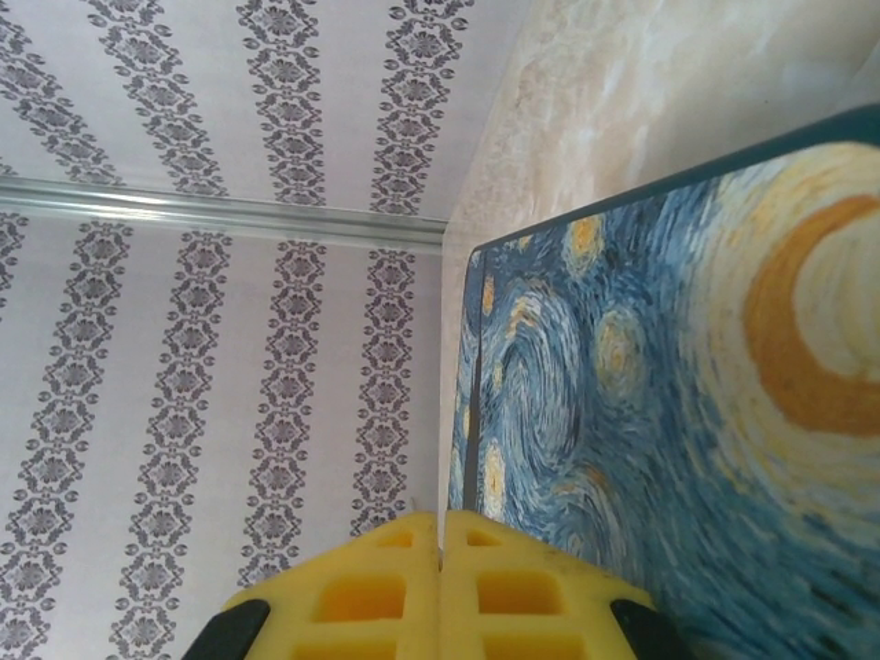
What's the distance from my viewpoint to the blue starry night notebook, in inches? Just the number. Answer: 3.0
